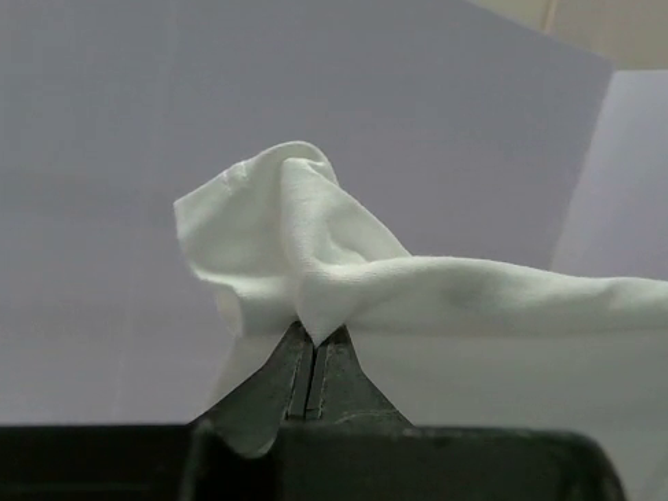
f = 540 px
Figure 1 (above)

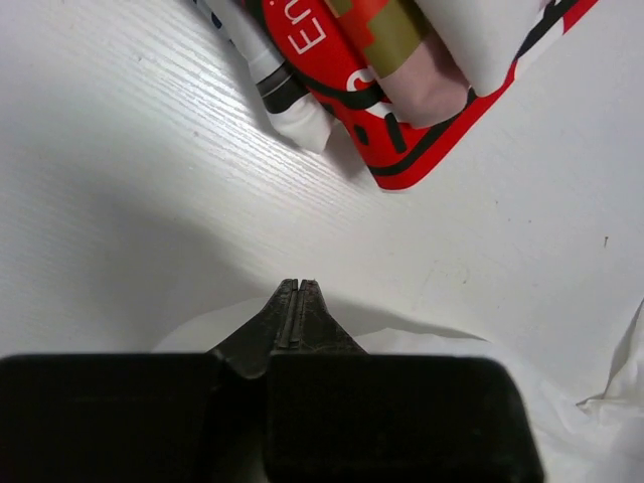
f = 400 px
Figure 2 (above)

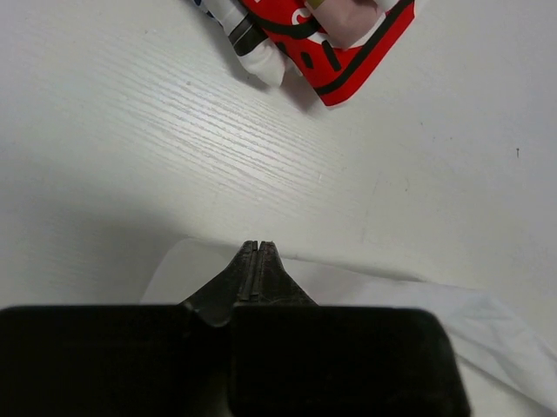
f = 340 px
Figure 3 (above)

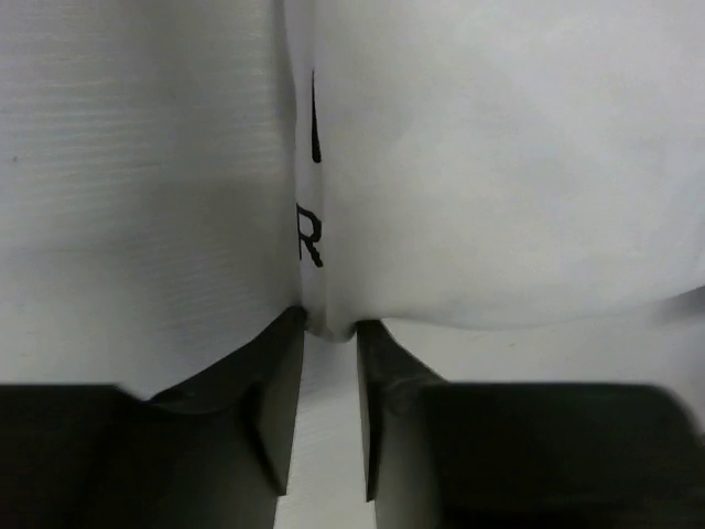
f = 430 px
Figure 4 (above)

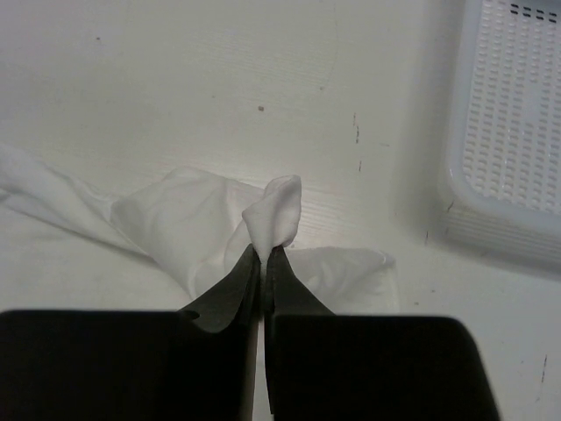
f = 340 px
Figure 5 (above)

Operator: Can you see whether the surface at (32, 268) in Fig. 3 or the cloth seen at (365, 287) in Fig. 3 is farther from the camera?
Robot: The cloth seen at (365, 287) in Fig. 3 is more distant.
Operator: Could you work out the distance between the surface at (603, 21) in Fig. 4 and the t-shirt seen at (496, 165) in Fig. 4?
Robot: Looks like 4.0 cm.
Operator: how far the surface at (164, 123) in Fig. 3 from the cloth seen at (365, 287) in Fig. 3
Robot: Somewhere around 21.3 cm.
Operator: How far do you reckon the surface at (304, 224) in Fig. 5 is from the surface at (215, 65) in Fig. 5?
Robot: 20.9 cm or so.
